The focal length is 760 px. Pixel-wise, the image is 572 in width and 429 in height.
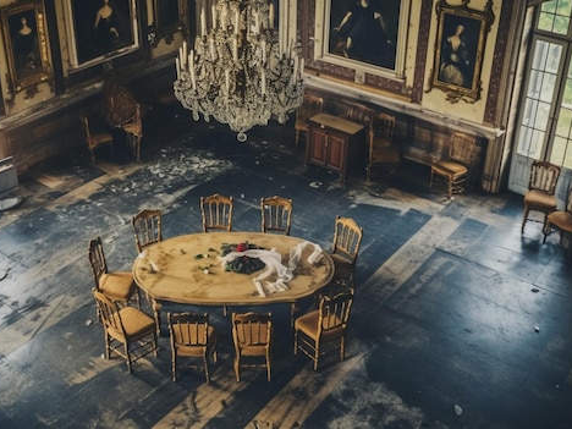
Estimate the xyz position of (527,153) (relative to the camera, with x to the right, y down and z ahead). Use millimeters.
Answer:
(3472, -881, 11162)

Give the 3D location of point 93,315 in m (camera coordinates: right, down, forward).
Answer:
(-2.21, 1.17, 8.66)

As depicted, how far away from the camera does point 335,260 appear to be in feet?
29.3

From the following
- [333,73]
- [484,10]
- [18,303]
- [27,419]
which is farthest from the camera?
[333,73]

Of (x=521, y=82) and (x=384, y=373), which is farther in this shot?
(x=521, y=82)

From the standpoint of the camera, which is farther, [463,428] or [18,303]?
[18,303]

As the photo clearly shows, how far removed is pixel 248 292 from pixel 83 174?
15.9ft

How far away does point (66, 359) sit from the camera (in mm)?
7984

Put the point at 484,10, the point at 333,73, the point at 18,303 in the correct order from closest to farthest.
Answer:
1. the point at 18,303
2. the point at 484,10
3. the point at 333,73

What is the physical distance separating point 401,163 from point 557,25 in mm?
3109

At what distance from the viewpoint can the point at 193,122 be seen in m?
13.5

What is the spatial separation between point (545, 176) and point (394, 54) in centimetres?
284

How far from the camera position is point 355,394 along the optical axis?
7.71 m

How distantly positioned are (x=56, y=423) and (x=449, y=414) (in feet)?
12.4

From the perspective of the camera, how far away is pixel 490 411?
7.56m

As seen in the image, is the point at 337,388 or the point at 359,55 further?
the point at 359,55

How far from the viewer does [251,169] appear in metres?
12.0

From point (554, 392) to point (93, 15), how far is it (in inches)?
335

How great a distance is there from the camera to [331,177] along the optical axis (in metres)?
11.8

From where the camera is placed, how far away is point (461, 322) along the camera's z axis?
8.76 metres

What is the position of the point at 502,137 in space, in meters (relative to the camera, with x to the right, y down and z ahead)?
(3.07, -1.09, 10.98)

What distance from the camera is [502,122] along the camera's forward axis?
1089 centimetres

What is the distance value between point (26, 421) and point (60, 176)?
517 cm
